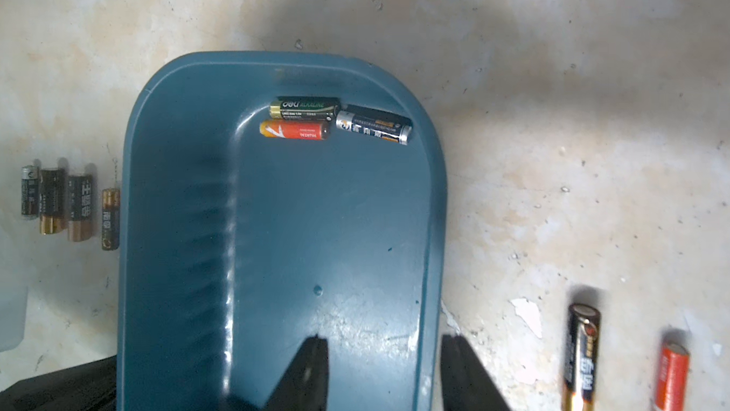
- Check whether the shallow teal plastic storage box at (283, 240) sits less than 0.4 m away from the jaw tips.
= yes
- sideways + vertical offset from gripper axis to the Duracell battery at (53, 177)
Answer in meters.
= 0.258 left / 0.058 down
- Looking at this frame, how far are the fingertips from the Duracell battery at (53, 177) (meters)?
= 0.325
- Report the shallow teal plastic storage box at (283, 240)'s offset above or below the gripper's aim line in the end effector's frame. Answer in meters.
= 0.059 down
